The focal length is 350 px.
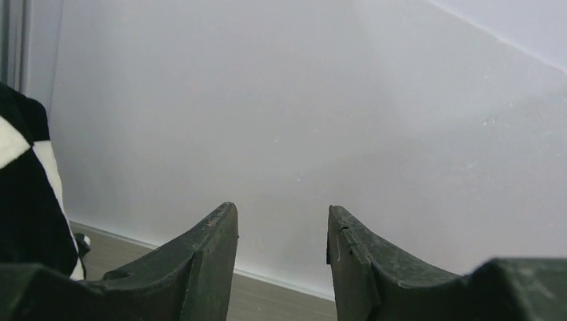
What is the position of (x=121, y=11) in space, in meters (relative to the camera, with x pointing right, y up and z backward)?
(-0.238, 0.219, -0.514)

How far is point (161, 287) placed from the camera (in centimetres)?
6.1

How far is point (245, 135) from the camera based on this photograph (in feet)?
1.966

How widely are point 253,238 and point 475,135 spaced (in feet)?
1.491

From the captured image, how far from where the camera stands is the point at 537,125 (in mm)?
598

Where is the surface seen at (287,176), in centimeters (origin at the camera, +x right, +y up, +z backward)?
(0.7, -2.9, -63.3)

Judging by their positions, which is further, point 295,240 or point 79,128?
point 295,240

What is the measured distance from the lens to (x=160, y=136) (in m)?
0.597

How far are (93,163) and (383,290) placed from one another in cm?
65.5

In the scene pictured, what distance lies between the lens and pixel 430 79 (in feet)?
1.851

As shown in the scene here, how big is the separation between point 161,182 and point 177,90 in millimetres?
176

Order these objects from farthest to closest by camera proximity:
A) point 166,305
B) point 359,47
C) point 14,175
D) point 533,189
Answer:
point 533,189 → point 359,47 → point 14,175 → point 166,305

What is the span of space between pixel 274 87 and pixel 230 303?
39.4 cm

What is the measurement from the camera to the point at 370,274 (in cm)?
7.6

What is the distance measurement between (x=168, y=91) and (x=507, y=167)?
0.619 meters

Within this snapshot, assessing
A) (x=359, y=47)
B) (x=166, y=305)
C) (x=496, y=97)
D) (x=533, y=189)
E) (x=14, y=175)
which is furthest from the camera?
(x=533, y=189)

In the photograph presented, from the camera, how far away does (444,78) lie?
56.3cm

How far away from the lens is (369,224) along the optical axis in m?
0.679

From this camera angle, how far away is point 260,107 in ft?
1.899

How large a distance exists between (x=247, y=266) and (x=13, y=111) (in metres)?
0.481

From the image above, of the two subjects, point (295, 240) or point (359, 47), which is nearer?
point (359, 47)

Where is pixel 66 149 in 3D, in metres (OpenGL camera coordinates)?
(-0.379, 0.019, -0.605)

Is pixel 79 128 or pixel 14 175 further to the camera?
pixel 79 128
